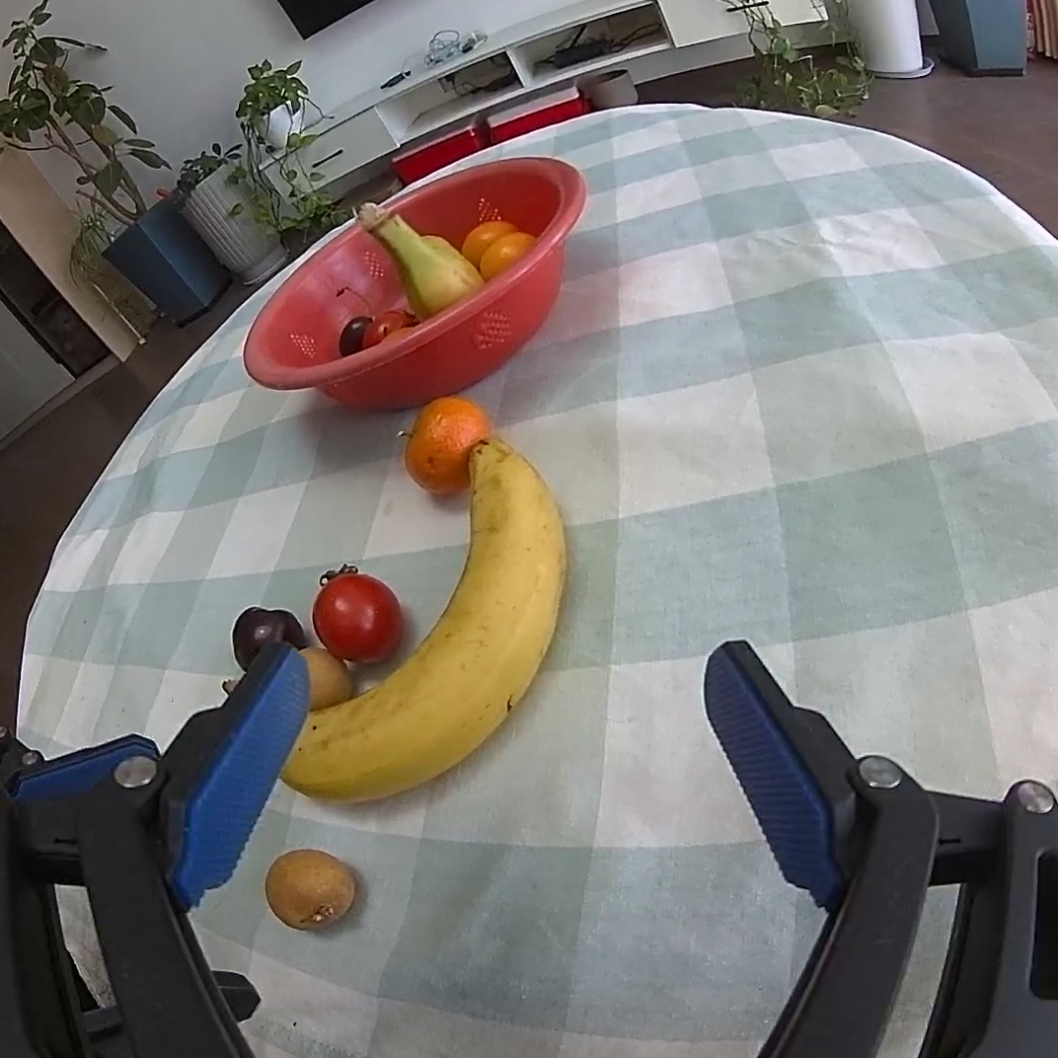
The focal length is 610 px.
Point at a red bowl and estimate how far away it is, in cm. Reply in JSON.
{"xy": [291, 344], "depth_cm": 31.6}
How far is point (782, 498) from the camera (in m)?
0.18
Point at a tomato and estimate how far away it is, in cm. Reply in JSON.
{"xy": [356, 616], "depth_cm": 19.1}
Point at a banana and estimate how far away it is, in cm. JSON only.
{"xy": [395, 736], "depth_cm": 15.3}
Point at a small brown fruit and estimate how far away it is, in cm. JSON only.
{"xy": [307, 883], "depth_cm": 13.8}
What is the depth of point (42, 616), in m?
0.35
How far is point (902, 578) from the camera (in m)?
0.14
